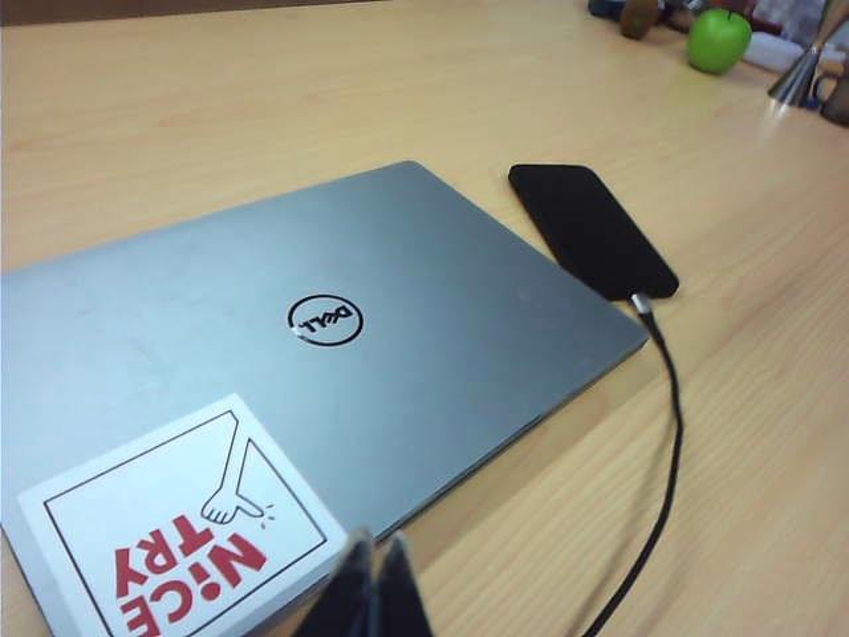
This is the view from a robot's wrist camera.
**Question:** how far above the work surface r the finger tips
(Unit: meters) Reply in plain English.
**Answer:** The fingertips are 0.155 metres off the work surface.

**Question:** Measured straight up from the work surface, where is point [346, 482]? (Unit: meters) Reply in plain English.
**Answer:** Relative to the work surface, the height of point [346, 482] is 0.019 metres.

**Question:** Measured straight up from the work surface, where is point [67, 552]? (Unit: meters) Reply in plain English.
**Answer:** Measured up from the work surface, point [67, 552] is at 0.020 metres.

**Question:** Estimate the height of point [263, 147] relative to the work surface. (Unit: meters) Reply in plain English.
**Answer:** Relative to the work surface, the height of point [263, 147] is 0.000 metres.

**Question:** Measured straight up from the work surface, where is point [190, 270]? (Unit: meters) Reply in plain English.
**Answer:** Point [190, 270] is 0.020 metres above the work surface.

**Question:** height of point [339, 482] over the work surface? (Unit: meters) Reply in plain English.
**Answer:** Measured up from the work surface, point [339, 482] is at 0.019 metres.

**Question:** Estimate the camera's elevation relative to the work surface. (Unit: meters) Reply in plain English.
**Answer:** The lens's height over the work surface is 0.247 metres.

